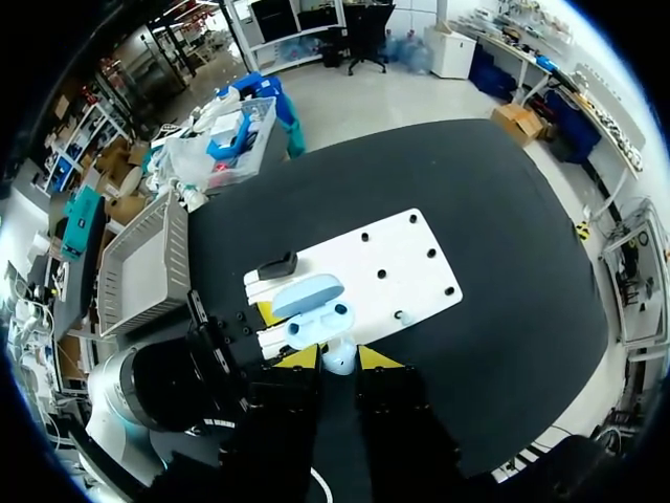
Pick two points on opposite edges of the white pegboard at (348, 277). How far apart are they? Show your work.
Physical span ≈ 15.8 cm
Endpoints: (333, 239), (373, 341)
Apparent span = √((373 - 333)² + (341 - 239)²) = 110 px
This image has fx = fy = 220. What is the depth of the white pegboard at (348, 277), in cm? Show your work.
Distance = focal length · physical span / apparent span = 220 · 15.8 / 110 = 31.6 cm
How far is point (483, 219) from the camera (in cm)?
31.8
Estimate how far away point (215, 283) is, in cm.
34.6
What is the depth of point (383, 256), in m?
0.314
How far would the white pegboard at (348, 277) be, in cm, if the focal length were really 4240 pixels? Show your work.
Distance = focal length · physical span / apparent span = 4240 · 15.8 / 110 = 609.0 cm
